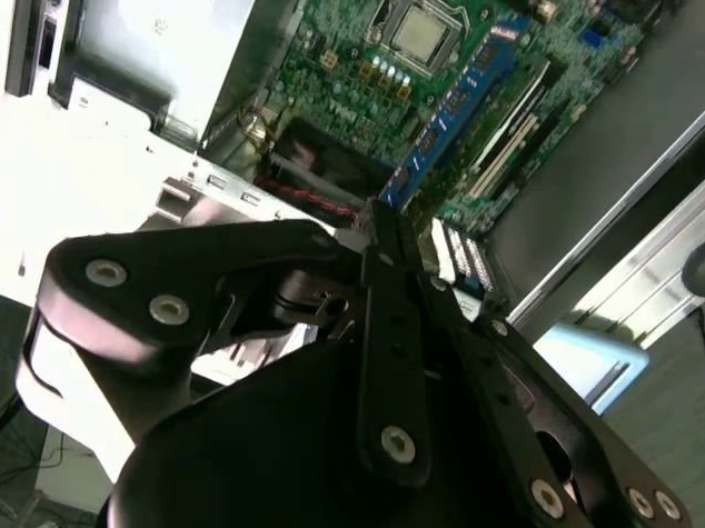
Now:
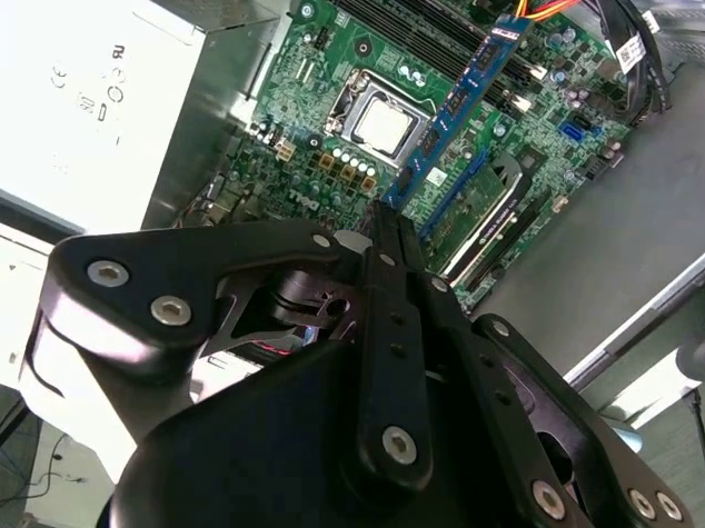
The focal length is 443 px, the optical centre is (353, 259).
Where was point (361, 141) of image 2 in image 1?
[399, 49]
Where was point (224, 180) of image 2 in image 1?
[269, 92]
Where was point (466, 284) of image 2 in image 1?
[490, 194]
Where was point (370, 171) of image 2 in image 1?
[406, 80]
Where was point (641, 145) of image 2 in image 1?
[654, 50]
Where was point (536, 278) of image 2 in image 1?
[557, 178]
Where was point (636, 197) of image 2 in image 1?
[651, 88]
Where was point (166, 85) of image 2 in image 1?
out of view
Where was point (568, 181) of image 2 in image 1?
[586, 89]
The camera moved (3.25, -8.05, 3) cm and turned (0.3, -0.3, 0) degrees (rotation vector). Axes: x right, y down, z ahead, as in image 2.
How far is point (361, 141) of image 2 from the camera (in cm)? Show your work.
In image 1: (399, 49)
Lens distortion: small
Without the rotation = (399, 49) rotated by (-0.3, 0.3, 0) degrees = (401, 52)
Shift in y = 52 - 141 = -89 px
Pixels from centre = 52 - 259 = -207 px
Depth = (focal length * move down - pixels from centre * move ahead) / shift = (443 * (-8.05) - (-207) * 3) / (-89) = (-3566.15 - (-621)) / (-89) = -2945.15 / (-89) = 33.1 cm
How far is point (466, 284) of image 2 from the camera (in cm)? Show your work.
In image 1: (490, 194)
Lens distortion: small
Without the rotation = (490, 194) rotated by (-0.3, 0.3, 0) degrees = (492, 196)
Shift in y = 196 - 284 = -88 px
Pixels from centre = 196 - 259 = -63 px
Depth = (focal length * move down - pixels from centre * move ahead) / shift = (443 * (-8.05) - (-63) * 3) / (-88) = (-3566.15 - (-189)) / (-88) = -3377.15 / (-88) = 38.4 cm
